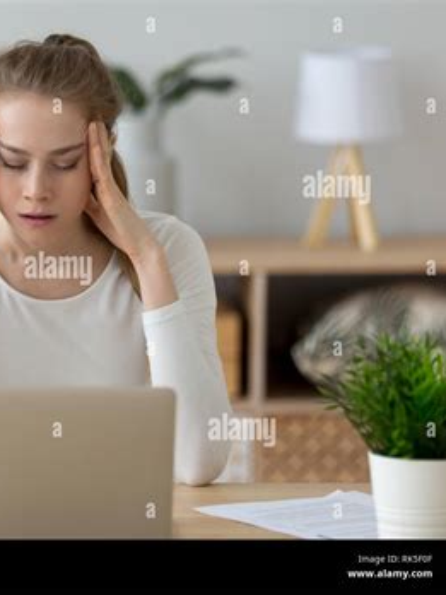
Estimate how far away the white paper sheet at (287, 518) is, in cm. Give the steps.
Edge pixels: (198, 511), (375, 511)
Physical size: about 30.8 cm
Size in pixels = 375 - 198 = 177 px
Focal length: about 2240 px
Distance = focal length * physical size / size in pixels = 2240 * 30.8 / 177 = 389.8 cm
